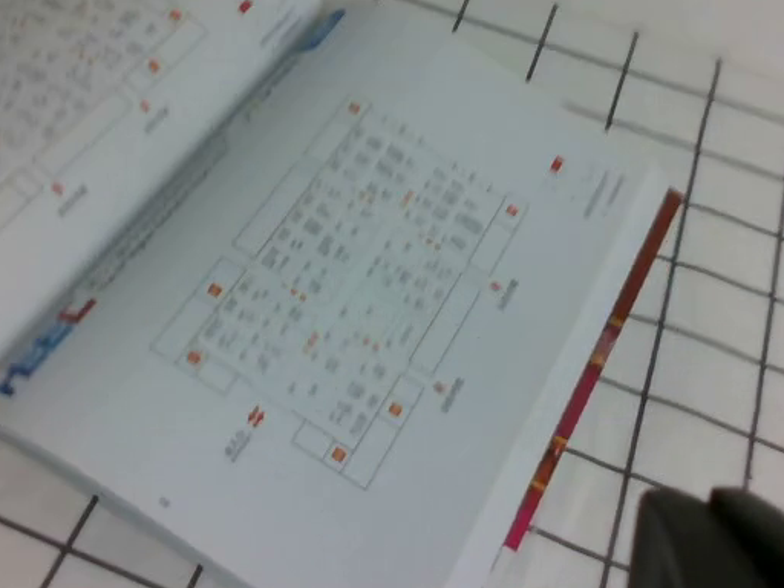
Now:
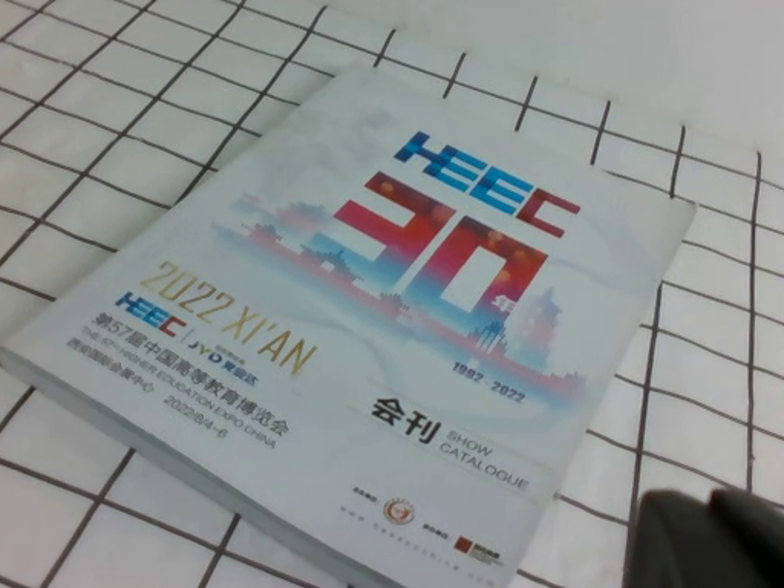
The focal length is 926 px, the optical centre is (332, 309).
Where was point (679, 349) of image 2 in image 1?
[684, 348]
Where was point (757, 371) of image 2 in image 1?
[769, 370]
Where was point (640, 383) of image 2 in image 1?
[638, 390]
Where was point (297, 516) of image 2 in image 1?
[257, 573]
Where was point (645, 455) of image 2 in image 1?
[633, 478]
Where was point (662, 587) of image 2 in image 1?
on the gripper
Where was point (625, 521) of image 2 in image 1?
[602, 555]
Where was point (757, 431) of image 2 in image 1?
[760, 444]
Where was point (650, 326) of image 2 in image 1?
[652, 321]
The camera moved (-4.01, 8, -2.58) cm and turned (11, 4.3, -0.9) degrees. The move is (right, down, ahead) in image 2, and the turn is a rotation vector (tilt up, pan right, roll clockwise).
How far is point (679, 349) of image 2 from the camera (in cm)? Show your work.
Same point in image 1: (684, 348)
Lens distortion: small
With the camera's turn undone = (684, 348) rotated by (-11, -4.3, 0.9) degrees = (613, 532)
Parallax in y = 532 − 349 = 183 px
Pixels from centre = 532 − 309 = 223 px
Depth = (focal length × move down − pixels from centre × move ahead) ÷ parallax = (926 × 8 − 223 × (-2.58)) ÷ 183 = (7408 − (-575.34)) ÷ 183 = 7983.34 ÷ 183 = 43.6 cm
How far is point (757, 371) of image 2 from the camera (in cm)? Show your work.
Same point in image 1: (769, 370)
Lens distortion: small
With the camera's turn undone = (769, 370) rotated by (-11, -4.3, 0.9) degrees = (697, 555)
Parallax in y = 555 − 371 = 184 px
Pixels from centre = 555 − 309 = 246 px
Depth = (focal length × move down − pixels from centre × move ahead) ÷ parallax = (926 × 8 − 246 × (-2.58)) ÷ 184 = (7408 − (-634.68)) ÷ 184 = 8042.68 ÷ 184 = 43.7 cm
